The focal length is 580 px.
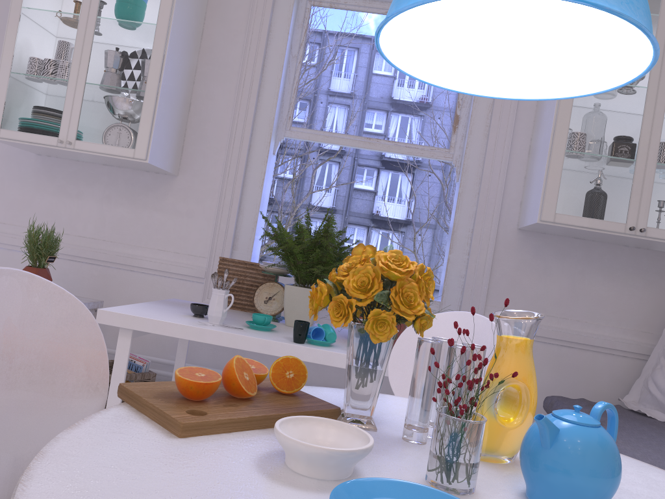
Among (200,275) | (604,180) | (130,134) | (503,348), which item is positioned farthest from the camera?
(200,275)

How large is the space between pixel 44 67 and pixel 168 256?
109 cm

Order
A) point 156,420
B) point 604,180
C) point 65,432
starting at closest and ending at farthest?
point 65,432 → point 156,420 → point 604,180

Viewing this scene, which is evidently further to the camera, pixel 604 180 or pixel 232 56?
pixel 232 56

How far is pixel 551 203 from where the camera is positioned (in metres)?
2.52

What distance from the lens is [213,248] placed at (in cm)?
305

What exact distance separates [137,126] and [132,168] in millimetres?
441

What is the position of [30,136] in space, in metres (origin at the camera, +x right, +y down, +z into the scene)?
(-1.45, -0.54, 2.76)

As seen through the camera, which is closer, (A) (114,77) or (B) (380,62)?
(A) (114,77)

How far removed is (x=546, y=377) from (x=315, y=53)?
210cm

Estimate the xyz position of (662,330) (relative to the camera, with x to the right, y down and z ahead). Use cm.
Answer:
(162, 40, 283)

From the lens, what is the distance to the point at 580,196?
2505 millimetres

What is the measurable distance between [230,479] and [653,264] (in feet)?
8.94

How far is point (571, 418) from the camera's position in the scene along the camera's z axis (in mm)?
828

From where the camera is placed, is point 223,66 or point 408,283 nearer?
point 408,283

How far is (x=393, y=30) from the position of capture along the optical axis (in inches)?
51.9

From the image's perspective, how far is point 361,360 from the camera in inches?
41.9

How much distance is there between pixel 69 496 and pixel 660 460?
177 centimetres

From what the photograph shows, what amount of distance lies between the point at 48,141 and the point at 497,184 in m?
2.21

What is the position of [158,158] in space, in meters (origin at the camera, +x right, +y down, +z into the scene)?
(-0.85, -0.44, 2.81)

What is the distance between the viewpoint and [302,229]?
91.6 inches

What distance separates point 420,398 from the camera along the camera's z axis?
103cm

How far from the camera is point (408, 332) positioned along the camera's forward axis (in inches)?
70.2
